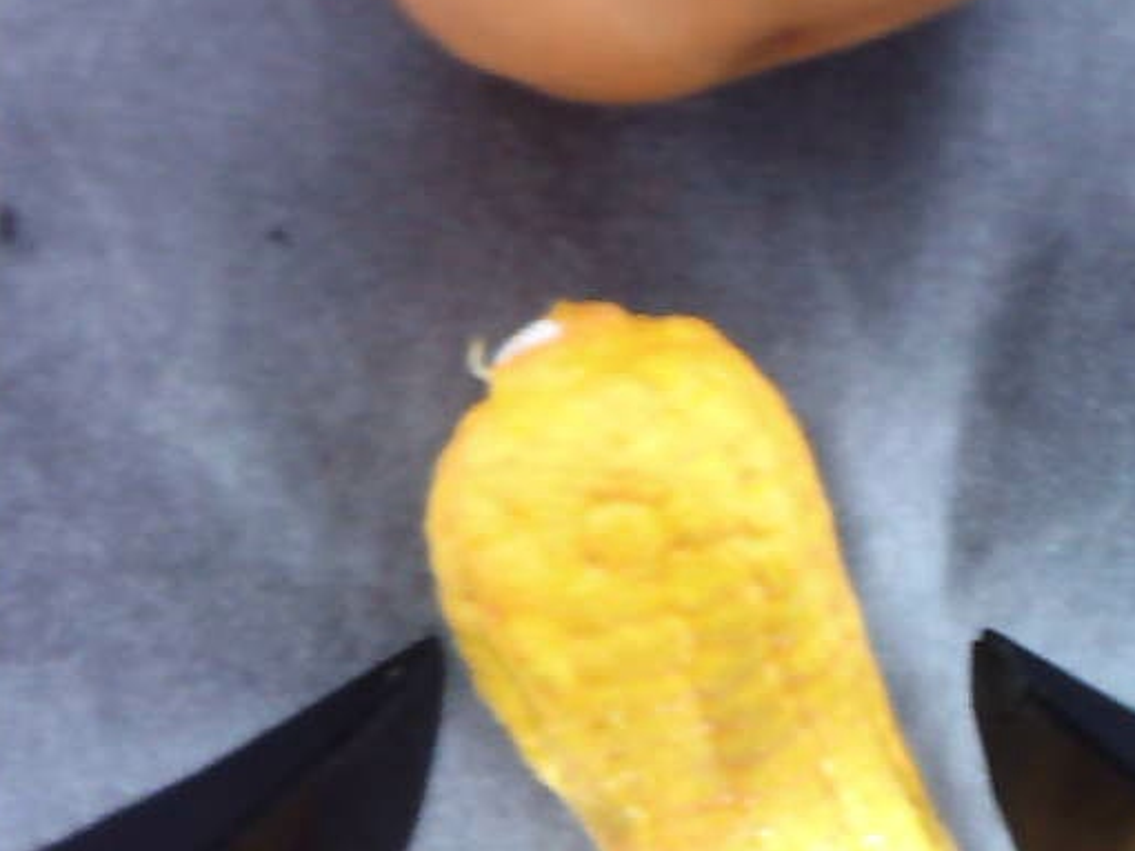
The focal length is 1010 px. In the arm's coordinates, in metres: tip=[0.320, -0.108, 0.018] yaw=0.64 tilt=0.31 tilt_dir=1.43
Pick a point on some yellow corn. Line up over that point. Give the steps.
Yellow corn: pixel (671, 687)
Where the gripper would land: (707, 667)
Offset right in the picture ≈ -0.010 m
Offset up in the picture ≈ 0.010 m
Picture right, in the arm's axes = (cos(yaw), sin(yaw)) = (cos(0.64), sin(0.64)) = (0.802, 0.597)
Picture up, in the arm's axes = (-sin(yaw), cos(yaw)) = (-0.597, 0.802)
Move = offset right · picture right + offset up · picture up = -0.010 · (0.802, 0.597) + 0.010 · (-0.597, 0.802) = (-0.014, 0.002) m
New position = tip + move = (0.320, -0.108) + (-0.014, 0.002) = (0.306, -0.106) m
Length of the move = √((-0.014)² + 0.002²) = 0.014 m
Lined up before the move (within 0.02 m)? 0.014 < 0.02, so yes
